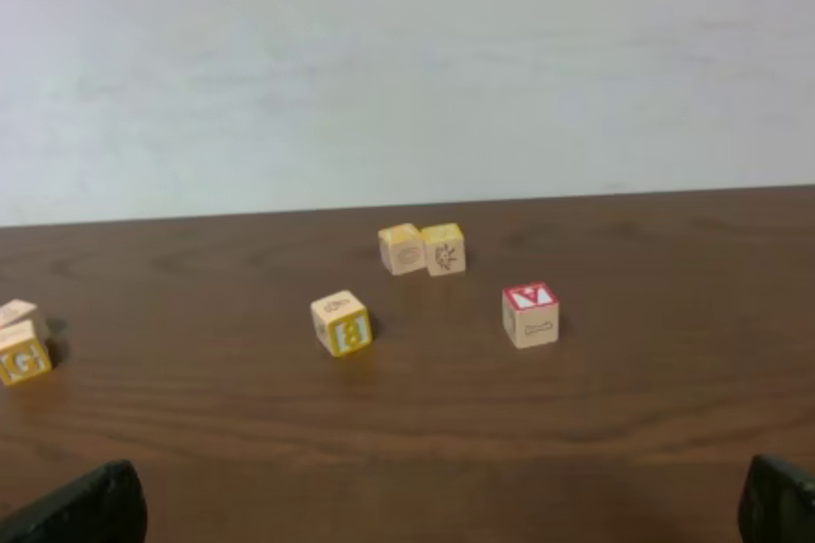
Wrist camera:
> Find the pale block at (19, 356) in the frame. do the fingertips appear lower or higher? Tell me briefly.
In the frame, the fingertips appear lower than the pale block at (19, 356).
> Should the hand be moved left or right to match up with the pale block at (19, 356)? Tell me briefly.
Left, as far as I can tell.
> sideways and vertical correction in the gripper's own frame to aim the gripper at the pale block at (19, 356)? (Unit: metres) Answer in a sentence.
Move 0.286 meters left and 0.143 meters down.
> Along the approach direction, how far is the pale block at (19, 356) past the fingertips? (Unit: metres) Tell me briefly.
The pale block at (19, 356): 0.284 meters.
